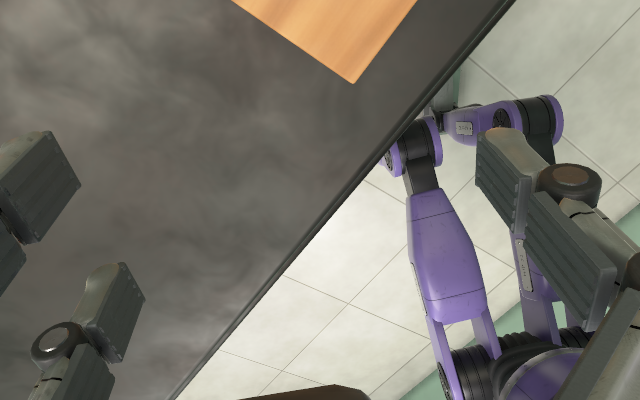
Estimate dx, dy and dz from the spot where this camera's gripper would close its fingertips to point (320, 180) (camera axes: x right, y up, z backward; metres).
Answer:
(0.011, 0.016, -0.282)

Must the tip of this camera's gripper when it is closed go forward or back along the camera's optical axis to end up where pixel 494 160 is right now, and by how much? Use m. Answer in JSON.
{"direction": "back", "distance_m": 0.020}

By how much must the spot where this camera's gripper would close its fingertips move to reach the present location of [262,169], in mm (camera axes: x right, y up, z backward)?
(-43, 26, -268)

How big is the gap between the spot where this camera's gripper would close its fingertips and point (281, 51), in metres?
0.240

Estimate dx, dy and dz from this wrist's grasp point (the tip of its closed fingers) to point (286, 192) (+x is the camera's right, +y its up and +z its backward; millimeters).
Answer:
(-22, 4, -285)

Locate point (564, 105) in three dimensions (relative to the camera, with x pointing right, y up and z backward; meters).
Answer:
(0.714, 0.276, -1.311)

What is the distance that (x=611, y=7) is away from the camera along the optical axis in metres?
1.166

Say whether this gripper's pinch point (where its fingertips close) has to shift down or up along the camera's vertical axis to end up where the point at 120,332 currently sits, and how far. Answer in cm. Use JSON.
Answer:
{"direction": "down", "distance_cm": 4.8}

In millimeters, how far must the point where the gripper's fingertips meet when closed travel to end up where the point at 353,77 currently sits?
242

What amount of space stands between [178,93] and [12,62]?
0.403 ft

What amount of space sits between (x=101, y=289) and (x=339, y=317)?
1.619m

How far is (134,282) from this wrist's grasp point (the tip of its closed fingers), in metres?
0.069

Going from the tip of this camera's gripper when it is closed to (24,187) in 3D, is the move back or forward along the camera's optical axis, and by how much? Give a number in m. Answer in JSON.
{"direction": "back", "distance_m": 0.035}

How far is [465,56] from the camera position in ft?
1.533

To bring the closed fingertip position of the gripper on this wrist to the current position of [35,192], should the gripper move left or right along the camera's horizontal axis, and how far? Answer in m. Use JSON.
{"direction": "left", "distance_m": 0.066}

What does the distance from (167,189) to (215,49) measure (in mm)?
141

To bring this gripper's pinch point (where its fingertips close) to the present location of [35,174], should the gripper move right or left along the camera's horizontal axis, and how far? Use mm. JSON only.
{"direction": "left", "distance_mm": 68}

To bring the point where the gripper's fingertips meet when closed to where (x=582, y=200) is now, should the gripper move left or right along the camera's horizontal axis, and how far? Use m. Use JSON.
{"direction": "right", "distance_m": 0.077}

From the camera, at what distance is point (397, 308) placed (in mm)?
1720

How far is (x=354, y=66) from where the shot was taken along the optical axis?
0.367 meters
